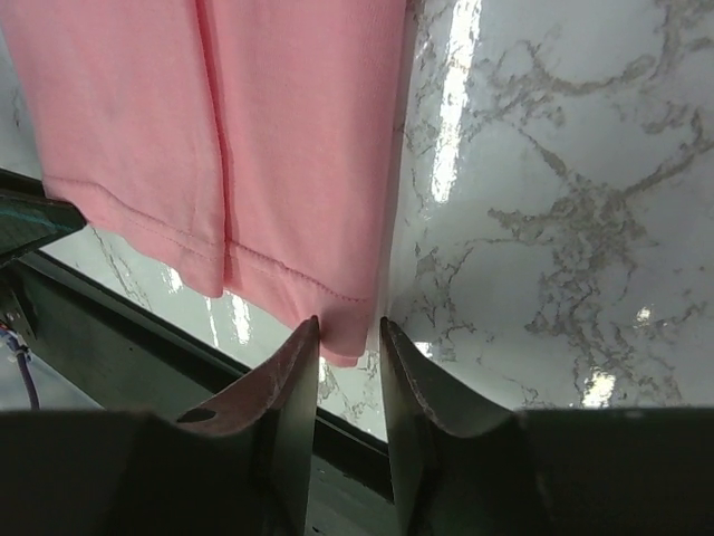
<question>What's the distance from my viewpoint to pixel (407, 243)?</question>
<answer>13.1 centimetres</answer>
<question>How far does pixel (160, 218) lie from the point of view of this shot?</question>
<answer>17.9 centimetres</answer>
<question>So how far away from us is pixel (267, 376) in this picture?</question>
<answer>9.5 centimetres</answer>
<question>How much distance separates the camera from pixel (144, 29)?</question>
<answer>14.2 centimetres</answer>
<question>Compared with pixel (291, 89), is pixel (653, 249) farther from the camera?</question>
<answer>nope</answer>
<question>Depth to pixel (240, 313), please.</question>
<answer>20.0 centimetres</answer>
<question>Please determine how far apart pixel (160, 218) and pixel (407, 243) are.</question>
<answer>10.9 centimetres</answer>
